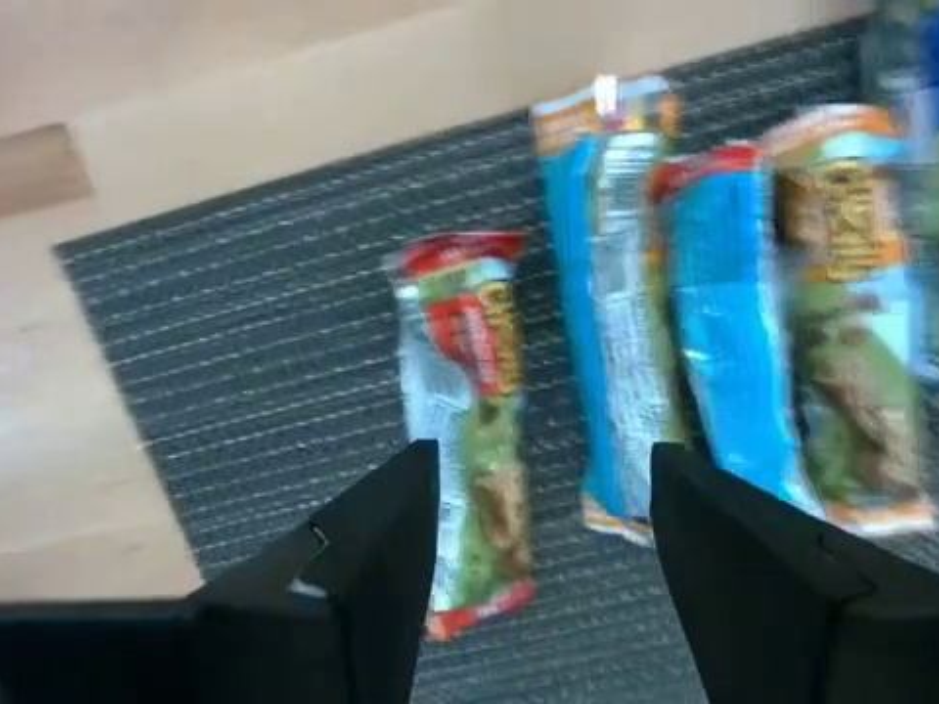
Prompt: In image pixels, stepping by dx = x of the blue bar at (609, 311) minus x of the red-ended bar at (466, 423) moves you which way, right or left?
Response: right

Prompt: From the camera's viewpoint, on which side of the red-ended bar at (466, 423) is the blue bar at (609, 311) not located: right or left?
Response: left

